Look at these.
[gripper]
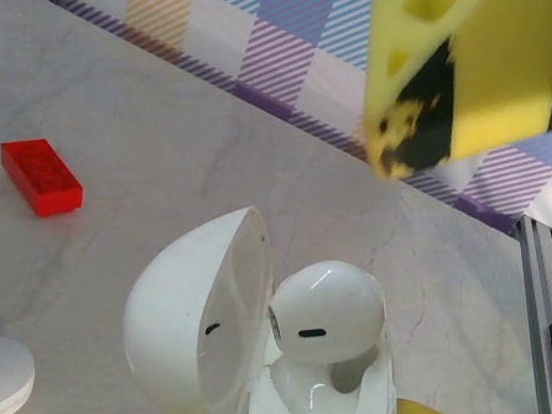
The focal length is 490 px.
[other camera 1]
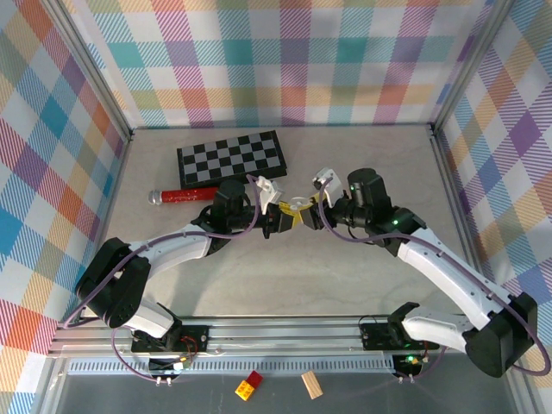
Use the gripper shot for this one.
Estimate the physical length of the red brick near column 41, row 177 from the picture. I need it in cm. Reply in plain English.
6.7 centimeters, roughly.
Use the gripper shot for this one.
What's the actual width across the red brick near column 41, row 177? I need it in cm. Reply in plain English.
Looks like 3.6 centimeters.
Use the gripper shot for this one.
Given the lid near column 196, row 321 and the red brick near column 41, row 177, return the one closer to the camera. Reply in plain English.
The lid is in front.
